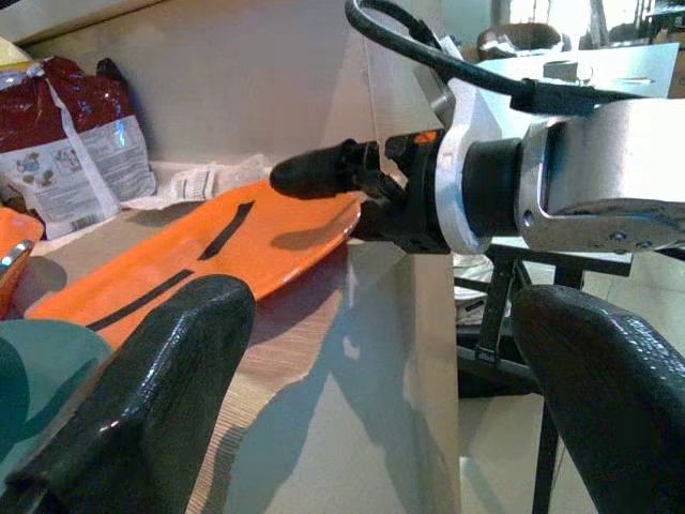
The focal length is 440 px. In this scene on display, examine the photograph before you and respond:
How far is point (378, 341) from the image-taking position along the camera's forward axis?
40.7cm

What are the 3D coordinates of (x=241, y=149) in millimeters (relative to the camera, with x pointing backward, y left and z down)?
(-466, 114, -114)

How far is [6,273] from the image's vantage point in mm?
286

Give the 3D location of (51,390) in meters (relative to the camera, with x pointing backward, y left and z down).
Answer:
(-0.214, 0.147, 0.066)

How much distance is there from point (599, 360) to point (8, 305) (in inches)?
15.02

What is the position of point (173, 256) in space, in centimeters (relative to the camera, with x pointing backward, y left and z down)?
(-34.8, 13.9, 0.1)

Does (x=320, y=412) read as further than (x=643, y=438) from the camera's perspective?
Yes

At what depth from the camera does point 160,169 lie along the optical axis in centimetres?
56.7

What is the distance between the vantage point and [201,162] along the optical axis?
520mm

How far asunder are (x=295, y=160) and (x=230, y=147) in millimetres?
248

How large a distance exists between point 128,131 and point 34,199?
0.130 m

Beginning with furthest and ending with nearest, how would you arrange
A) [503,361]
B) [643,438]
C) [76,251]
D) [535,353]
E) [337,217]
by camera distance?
1. [503,361]
2. [76,251]
3. [337,217]
4. [535,353]
5. [643,438]

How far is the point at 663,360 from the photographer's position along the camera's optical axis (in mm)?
65

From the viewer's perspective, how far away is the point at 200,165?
1.706 ft

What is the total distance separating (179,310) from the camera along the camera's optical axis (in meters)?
0.076

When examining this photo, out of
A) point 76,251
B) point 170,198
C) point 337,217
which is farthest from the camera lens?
point 170,198

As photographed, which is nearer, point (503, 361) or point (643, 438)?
point (643, 438)

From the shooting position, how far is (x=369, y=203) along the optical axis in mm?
252

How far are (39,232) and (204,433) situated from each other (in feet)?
1.089

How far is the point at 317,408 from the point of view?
349 mm

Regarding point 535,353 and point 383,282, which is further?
point 383,282

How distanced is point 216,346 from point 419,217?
0.151 metres

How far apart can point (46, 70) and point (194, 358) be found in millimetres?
536
